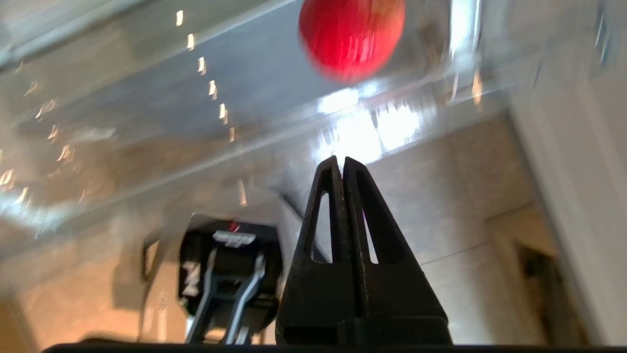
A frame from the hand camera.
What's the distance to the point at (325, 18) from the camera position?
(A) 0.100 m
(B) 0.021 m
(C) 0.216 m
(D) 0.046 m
C
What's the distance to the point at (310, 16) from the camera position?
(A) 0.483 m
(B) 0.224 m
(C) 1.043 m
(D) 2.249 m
B
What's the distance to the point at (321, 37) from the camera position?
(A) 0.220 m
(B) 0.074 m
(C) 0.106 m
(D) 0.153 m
A
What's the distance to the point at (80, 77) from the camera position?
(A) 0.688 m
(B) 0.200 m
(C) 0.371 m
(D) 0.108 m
C
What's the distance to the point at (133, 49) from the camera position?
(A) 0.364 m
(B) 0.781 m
A
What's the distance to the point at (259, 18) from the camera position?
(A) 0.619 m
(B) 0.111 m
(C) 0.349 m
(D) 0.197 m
C
